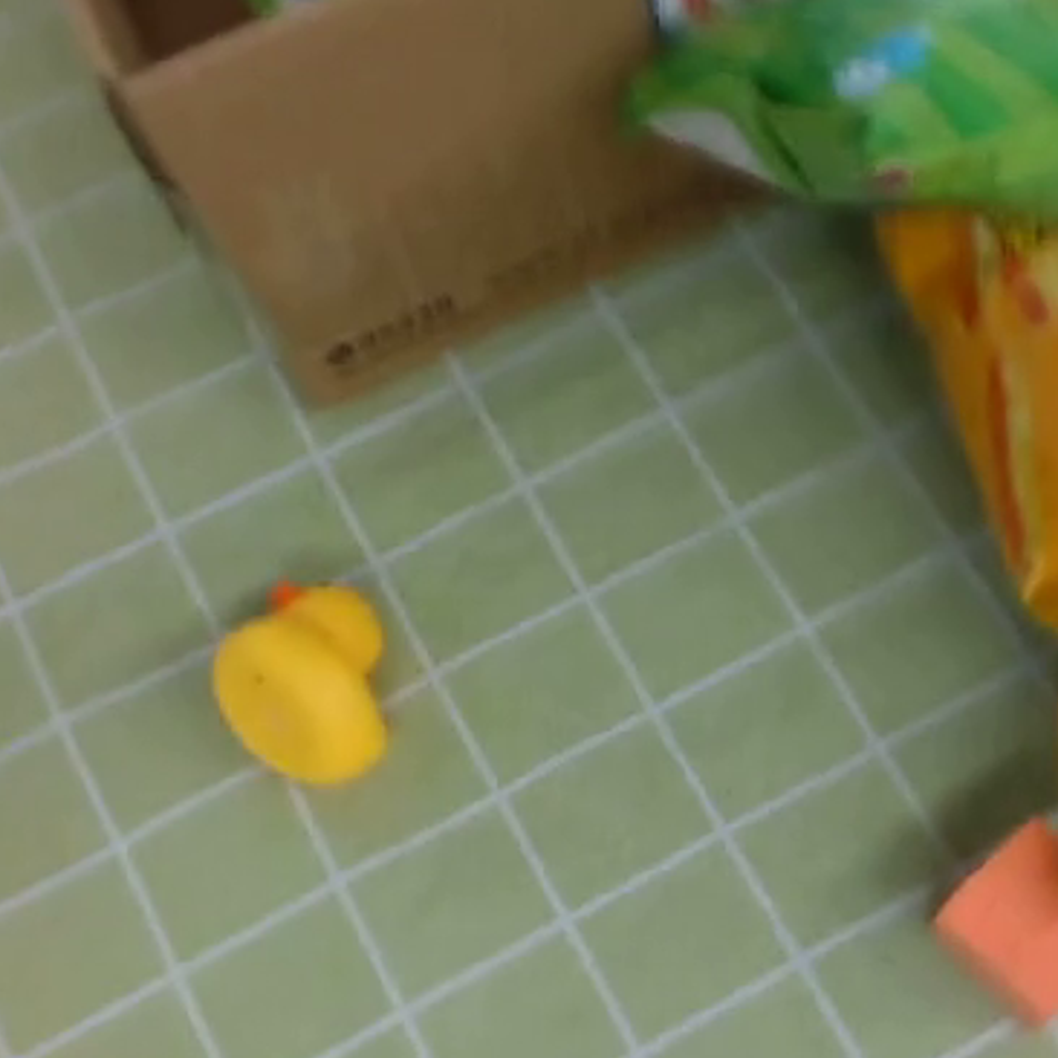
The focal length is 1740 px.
the yellow rubber duck measured width (meters):
0.041
